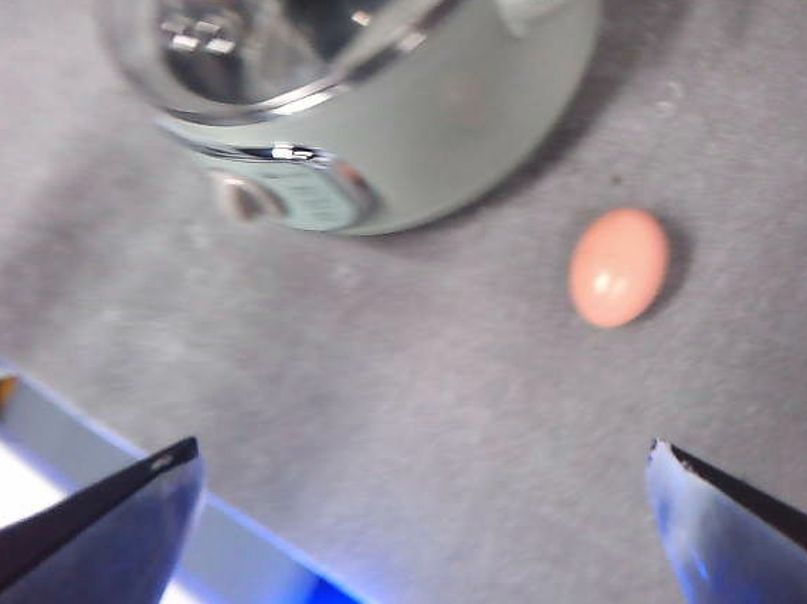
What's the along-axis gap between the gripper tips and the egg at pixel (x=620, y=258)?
17 centimetres
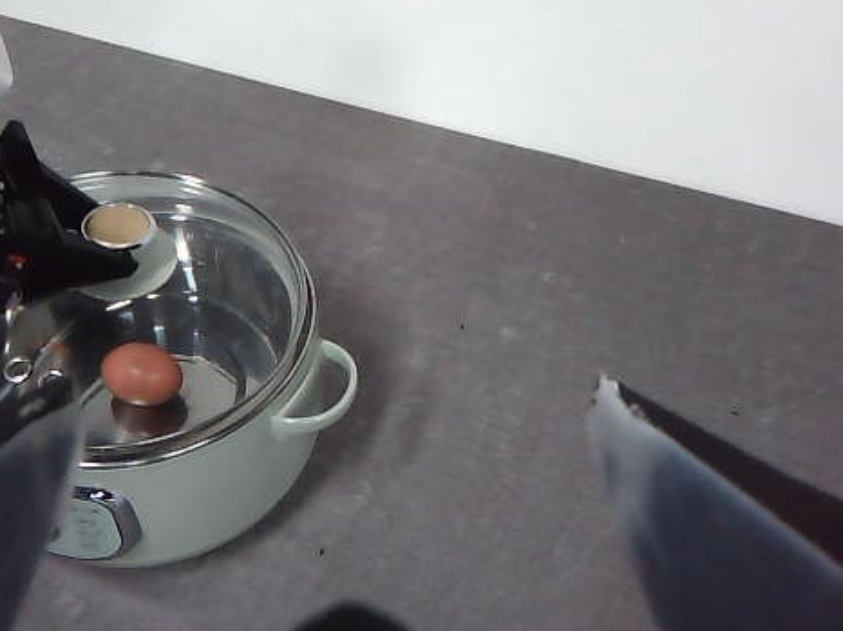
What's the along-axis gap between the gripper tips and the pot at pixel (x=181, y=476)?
27 centimetres
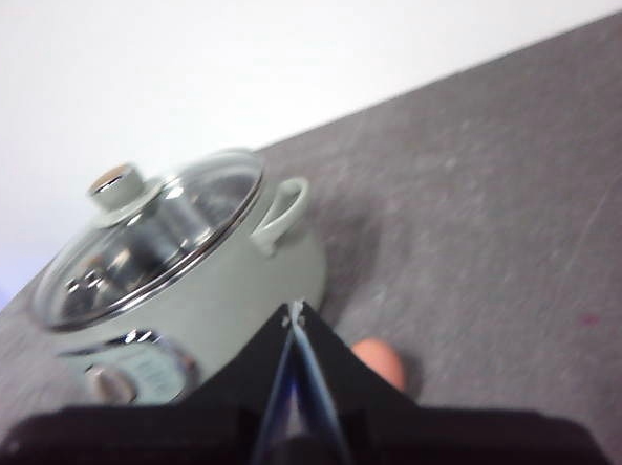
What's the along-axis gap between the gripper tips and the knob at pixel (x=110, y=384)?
16 centimetres
